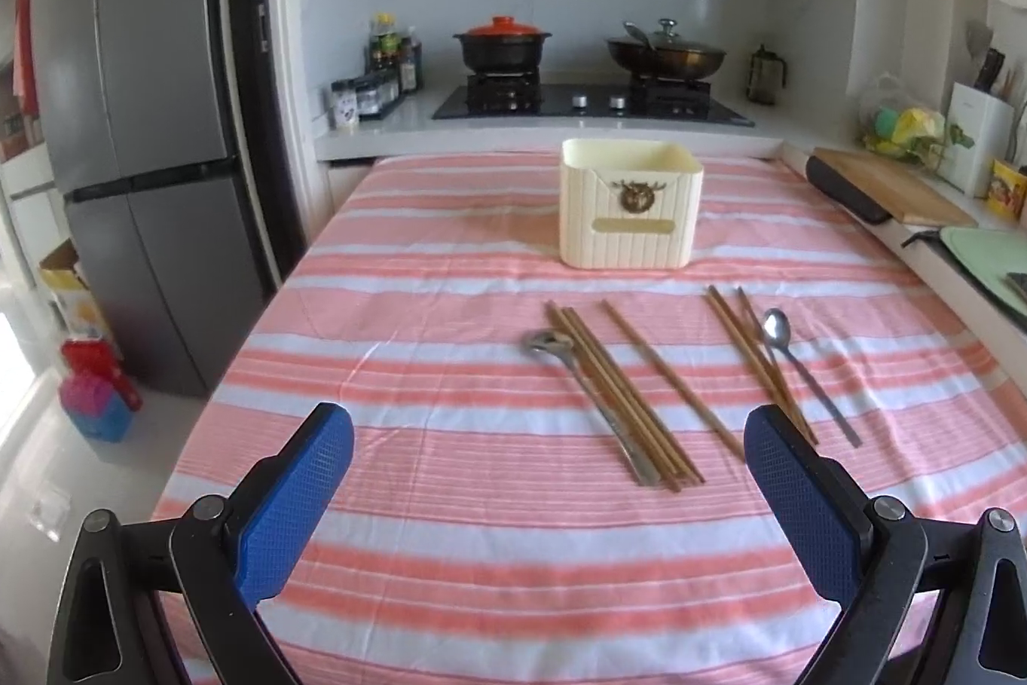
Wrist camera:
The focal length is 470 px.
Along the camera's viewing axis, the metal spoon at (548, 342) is 433 mm out.
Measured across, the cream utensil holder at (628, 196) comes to 156 mm.
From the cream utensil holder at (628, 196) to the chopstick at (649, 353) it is 175 mm.
